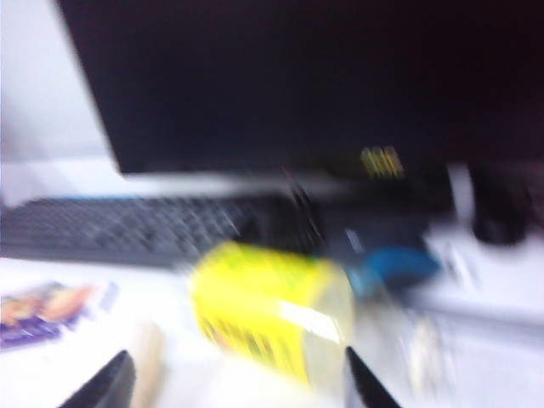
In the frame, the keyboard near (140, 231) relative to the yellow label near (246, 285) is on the left.
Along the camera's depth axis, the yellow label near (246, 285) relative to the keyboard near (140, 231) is closer.
